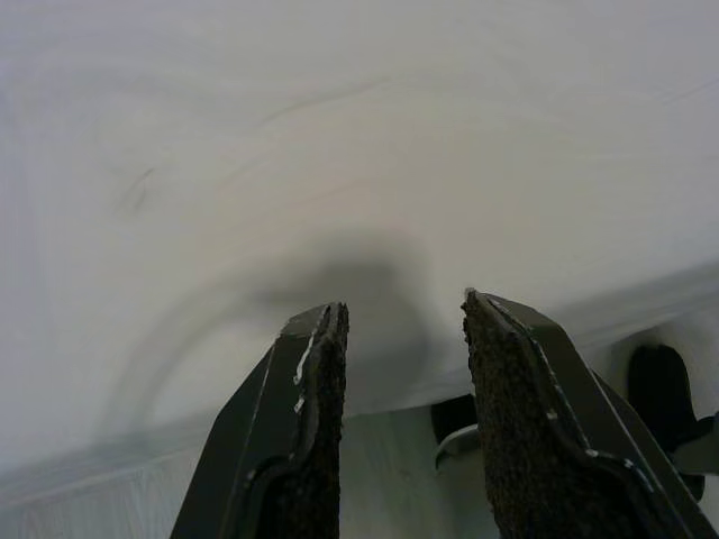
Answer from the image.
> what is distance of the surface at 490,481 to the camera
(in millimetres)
88
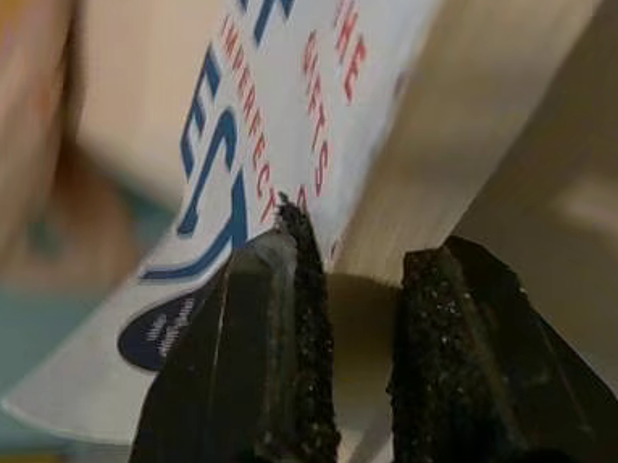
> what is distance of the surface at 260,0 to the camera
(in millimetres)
148
